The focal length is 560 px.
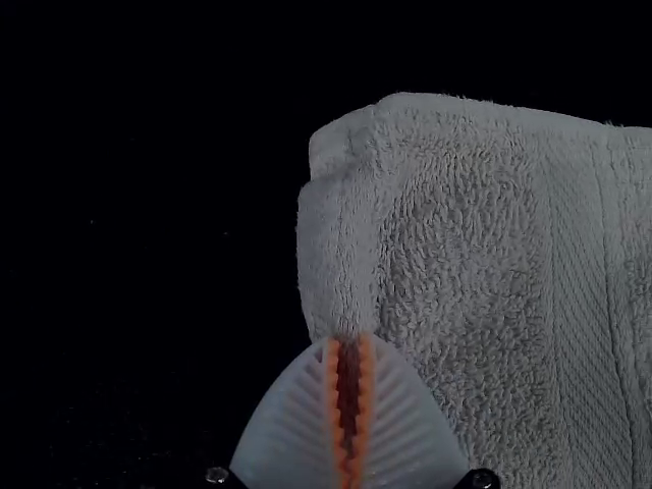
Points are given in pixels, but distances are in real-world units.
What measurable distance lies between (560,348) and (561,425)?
19 millimetres

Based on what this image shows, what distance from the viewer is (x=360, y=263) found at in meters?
0.128

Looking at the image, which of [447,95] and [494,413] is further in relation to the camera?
[447,95]

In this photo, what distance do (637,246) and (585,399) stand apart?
4.6cm

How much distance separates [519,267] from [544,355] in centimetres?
2.3

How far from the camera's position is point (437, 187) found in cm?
13.8

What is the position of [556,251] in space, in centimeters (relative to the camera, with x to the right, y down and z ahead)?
(5.1, -0.1, 13.6)

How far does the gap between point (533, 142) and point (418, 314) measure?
0.059m

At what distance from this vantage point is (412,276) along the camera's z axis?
5.07 inches

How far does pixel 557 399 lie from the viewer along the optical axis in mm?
123

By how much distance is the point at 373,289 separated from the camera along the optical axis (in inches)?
4.98

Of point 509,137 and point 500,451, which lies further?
point 509,137

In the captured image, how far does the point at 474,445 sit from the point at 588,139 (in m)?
0.091

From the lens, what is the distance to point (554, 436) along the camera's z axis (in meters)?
0.120

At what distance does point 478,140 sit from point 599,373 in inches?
2.69

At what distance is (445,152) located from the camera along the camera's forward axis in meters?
0.140

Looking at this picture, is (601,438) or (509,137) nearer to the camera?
(601,438)

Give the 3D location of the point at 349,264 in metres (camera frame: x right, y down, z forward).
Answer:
(-0.001, 0.002, 0.127)

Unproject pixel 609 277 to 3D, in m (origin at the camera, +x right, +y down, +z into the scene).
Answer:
(0.067, 0.006, 0.134)

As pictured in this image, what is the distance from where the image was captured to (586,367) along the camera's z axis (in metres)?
0.126

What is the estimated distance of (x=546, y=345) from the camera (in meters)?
0.127
